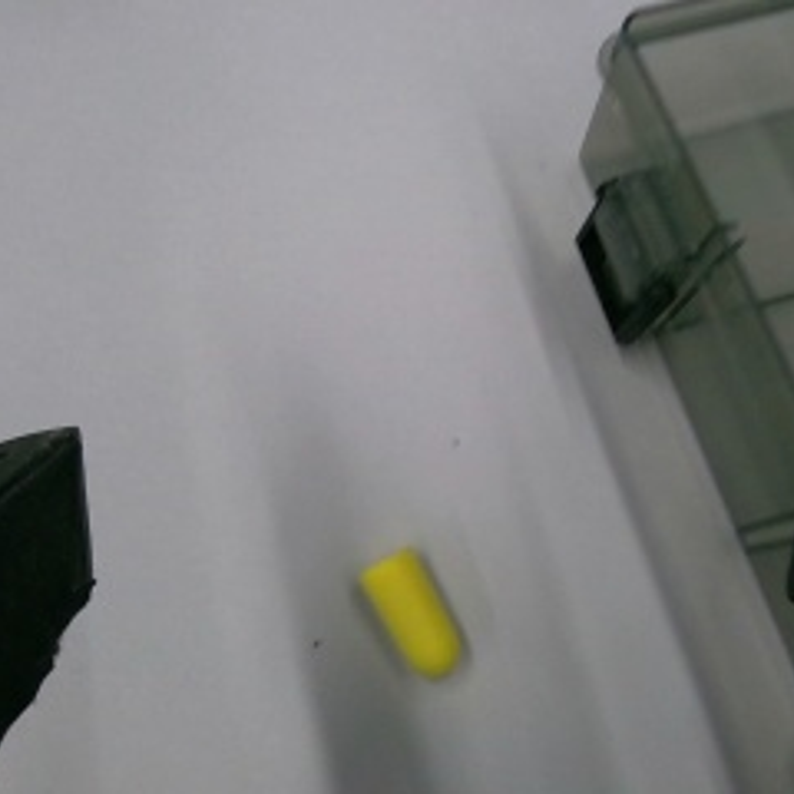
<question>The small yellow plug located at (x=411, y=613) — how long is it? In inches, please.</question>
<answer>Roughly 1.0 inches.</answer>
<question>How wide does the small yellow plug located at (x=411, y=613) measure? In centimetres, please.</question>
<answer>Somewhere near 1.3 centimetres.</answer>
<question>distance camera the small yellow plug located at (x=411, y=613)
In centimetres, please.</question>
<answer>It's 13.6 centimetres away.</answer>
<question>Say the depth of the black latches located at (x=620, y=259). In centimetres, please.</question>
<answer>Estimated at 14.1 centimetres.</answer>
